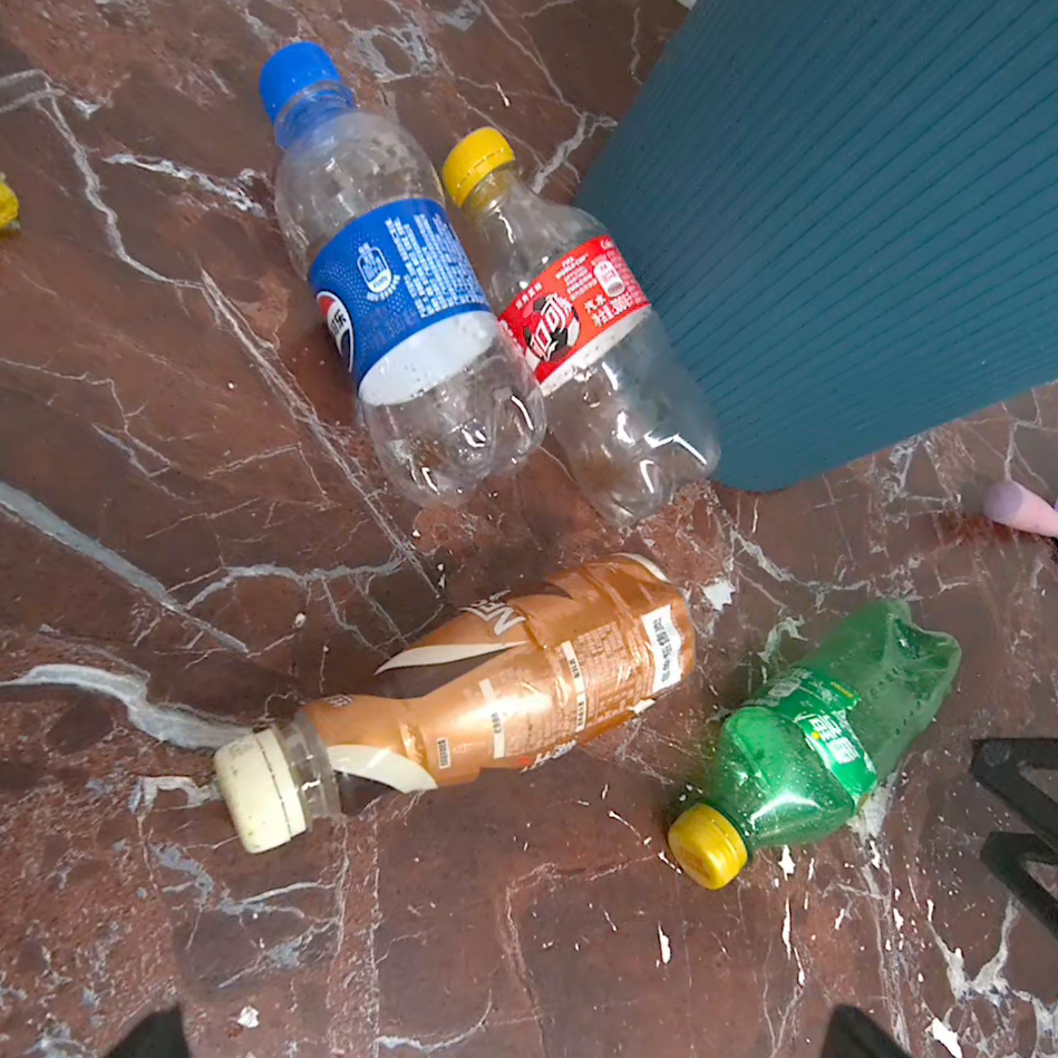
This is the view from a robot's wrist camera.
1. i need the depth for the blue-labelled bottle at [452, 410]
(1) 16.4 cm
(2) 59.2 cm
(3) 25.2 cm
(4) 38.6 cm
(3) 25.2 cm
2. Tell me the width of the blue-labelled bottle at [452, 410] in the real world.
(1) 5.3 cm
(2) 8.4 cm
(1) 5.3 cm
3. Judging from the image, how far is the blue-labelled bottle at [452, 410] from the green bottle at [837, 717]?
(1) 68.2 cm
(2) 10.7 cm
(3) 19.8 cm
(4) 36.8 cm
(3) 19.8 cm
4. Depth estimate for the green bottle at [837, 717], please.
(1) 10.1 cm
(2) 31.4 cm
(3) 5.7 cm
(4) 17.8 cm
(2) 31.4 cm
